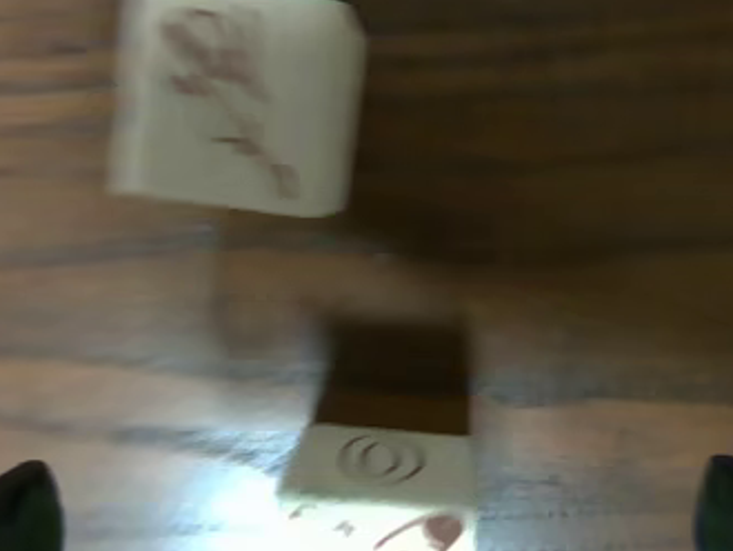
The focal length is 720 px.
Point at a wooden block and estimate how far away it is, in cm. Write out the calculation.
Location: (378, 483)
Edges: (290, 541), (474, 546)
Apparent span = sqrt((474 - 290)**2 + (546 - 541)**2) = 184 px
Actual span ~ 2.8 cm
Depth = focal length * actual span / apparent span = 720 * 2.8 / 184 = 11.0 cm
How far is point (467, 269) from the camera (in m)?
0.13
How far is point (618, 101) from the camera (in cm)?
12.6
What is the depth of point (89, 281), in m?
0.14
